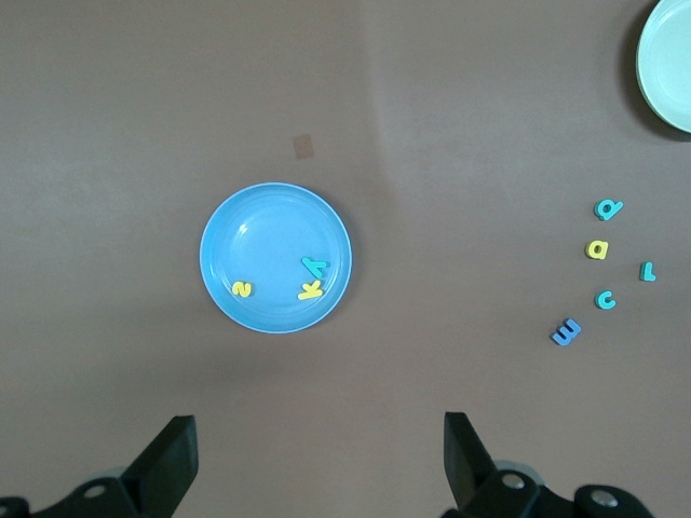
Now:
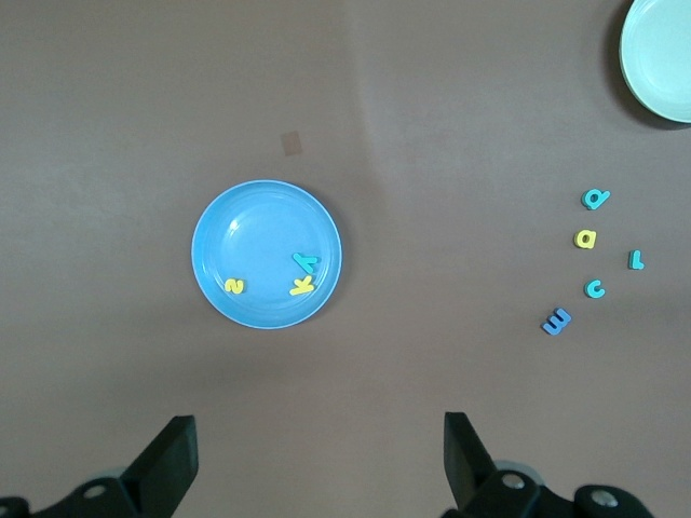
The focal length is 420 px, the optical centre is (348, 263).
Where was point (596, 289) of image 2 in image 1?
[607, 300]
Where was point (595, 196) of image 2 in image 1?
[608, 207]
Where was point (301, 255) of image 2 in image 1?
[310, 259]
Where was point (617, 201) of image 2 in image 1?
[630, 212]
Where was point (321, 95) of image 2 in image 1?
[334, 98]
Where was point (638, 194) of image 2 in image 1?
[651, 206]
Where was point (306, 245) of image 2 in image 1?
[315, 249]
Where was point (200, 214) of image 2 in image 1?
[209, 215]
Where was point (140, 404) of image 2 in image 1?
[143, 406]
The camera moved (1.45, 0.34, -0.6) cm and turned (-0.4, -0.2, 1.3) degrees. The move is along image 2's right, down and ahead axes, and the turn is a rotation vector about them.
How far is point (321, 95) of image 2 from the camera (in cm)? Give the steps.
Same point in image 1: (334, 98)
Lens distortion: small
Without the rotation = (334, 98) rotated by (0.4, 0.2, -1.3) degrees = (332, 95)
Shift in x = 332 - 321 = 11 px
Pixels from centre = 332 - 348 = -16 px
Depth = (focal length · move right - pixels from centre · move ahead) / shift = (420 · 1.45 - (-16) · (-0.6)) / 11 = (609 - 9.6) / 11 = 599.4 / 11 = 54.5 cm
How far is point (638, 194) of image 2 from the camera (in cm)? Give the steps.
Same point in image 1: (651, 206)
Lens distortion: small
Without the rotation = (651, 206) rotated by (0.4, 0.2, -1.3) degrees = (652, 196)
Shift in x = 652 - 638 = 14 px
Pixels from centre = 652 - 348 = 304 px
Depth = (focal length · move right - pixels from centre · move ahead) / shift = (420 · 1.45 - 304 · (-0.6)) / 14 = (609 - (-182.4)) / 14 = 791.4 / 14 = 56.5 cm
